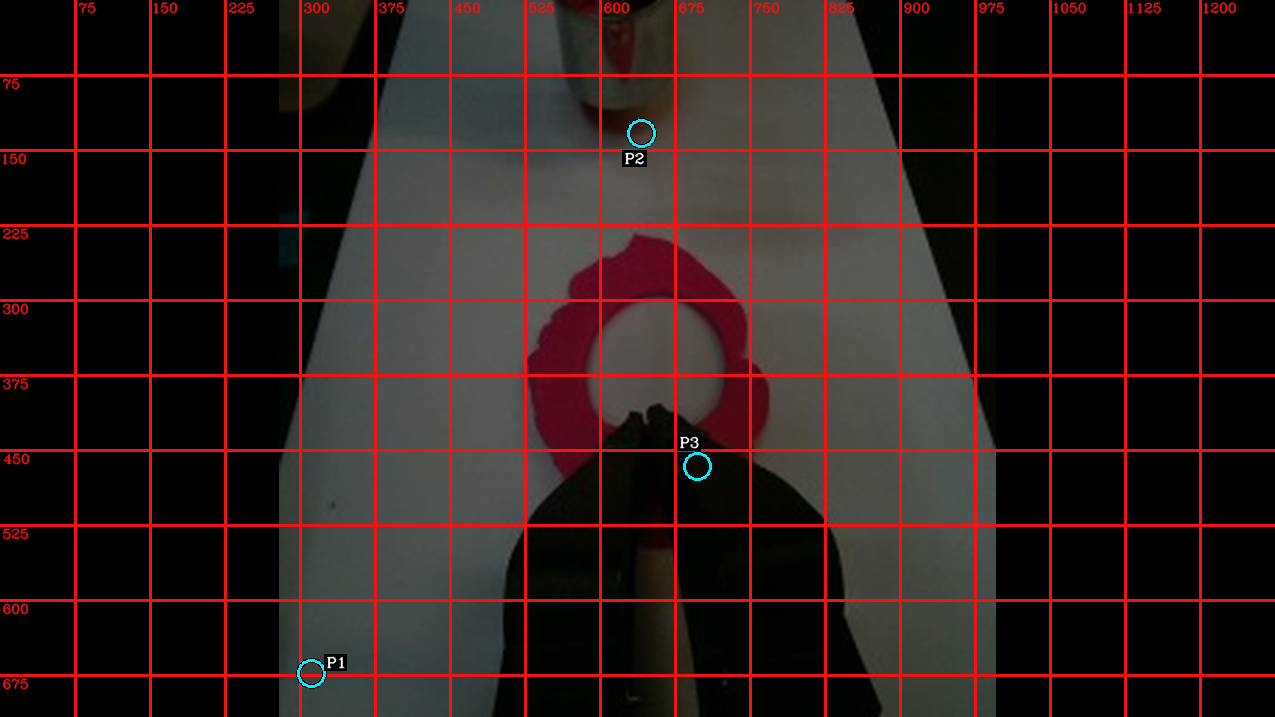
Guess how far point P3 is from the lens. 10.1 cm
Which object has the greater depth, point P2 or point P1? Point P2
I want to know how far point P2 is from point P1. 19.2 cm
